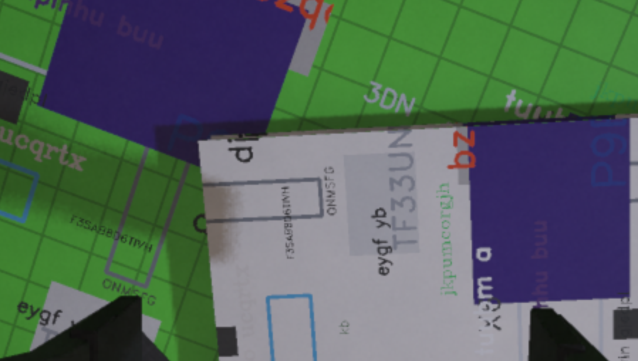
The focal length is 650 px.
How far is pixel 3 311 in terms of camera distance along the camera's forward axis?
255mm

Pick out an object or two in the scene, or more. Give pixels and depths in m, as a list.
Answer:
- book (496, 225): 0.211 m

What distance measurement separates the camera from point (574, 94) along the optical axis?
0.216m

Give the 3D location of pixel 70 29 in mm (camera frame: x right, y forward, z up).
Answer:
(-85, 233, 53)

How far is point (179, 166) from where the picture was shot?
0.778 feet

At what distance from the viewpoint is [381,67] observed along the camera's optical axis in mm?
222

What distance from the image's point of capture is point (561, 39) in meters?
0.213

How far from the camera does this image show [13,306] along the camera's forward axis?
254mm

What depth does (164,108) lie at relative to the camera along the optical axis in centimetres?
23.4

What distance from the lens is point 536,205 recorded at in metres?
0.208
